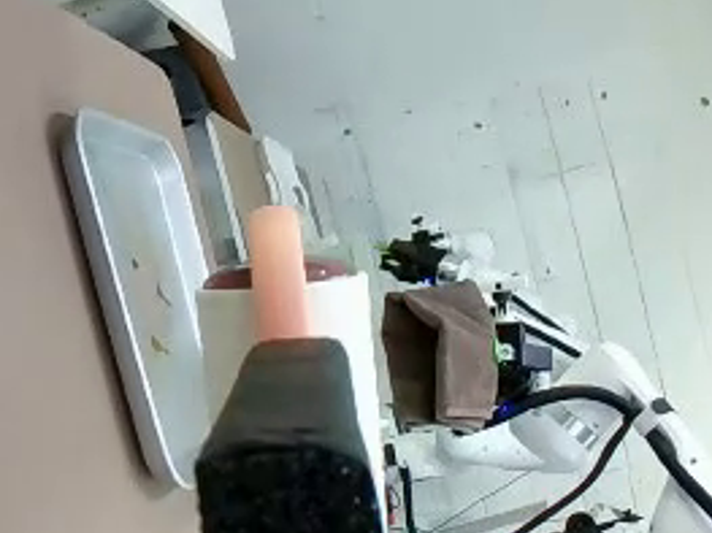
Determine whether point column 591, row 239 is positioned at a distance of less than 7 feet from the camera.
No.
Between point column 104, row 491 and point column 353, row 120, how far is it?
10.8 feet.
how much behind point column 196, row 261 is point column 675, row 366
8.7 feet.
